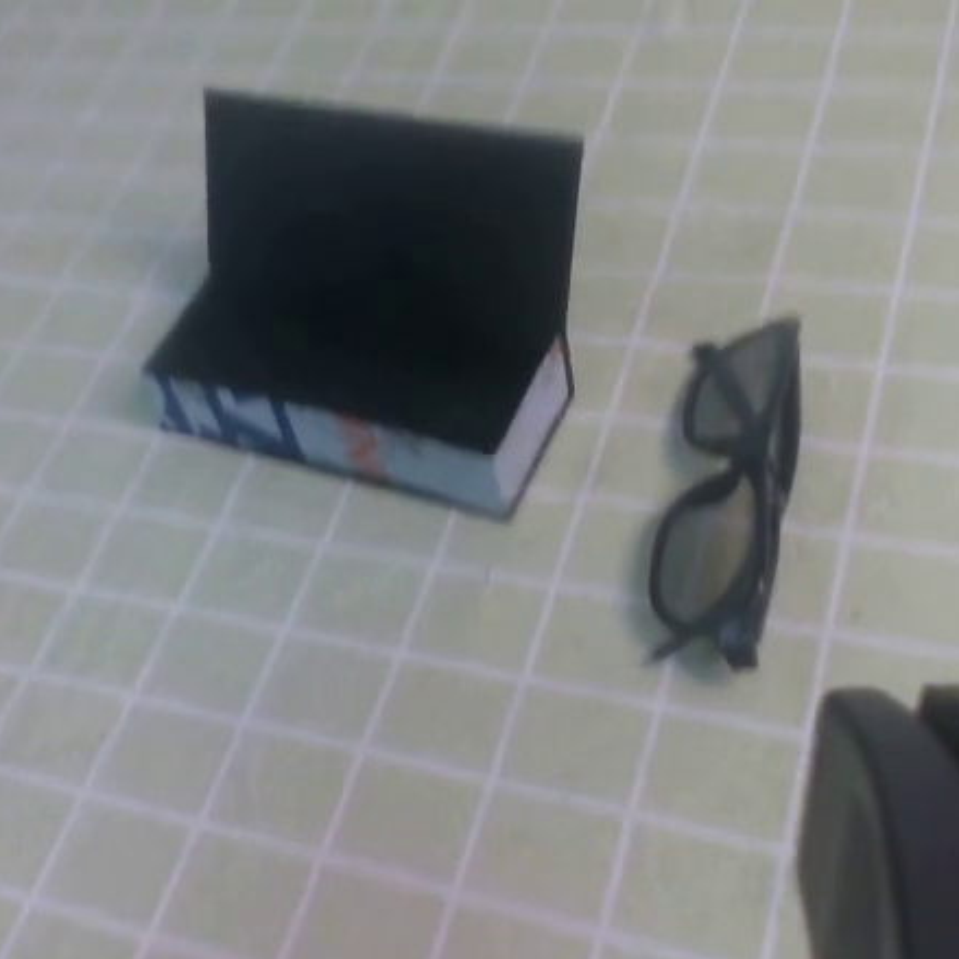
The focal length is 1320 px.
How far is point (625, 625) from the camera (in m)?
0.472
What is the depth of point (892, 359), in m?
0.513
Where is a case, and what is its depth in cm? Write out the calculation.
Pixel: (370, 243)
Edges: (338, 474), (416, 120)
Apparent size = √((416 − 338)² + (474 − 120)²) = 362 px
True size ≈ 13.9 cm
Depth = focal length × true size / apparent size = 1320 × 13.9 / 362 = 50.7 cm
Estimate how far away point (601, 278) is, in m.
0.570
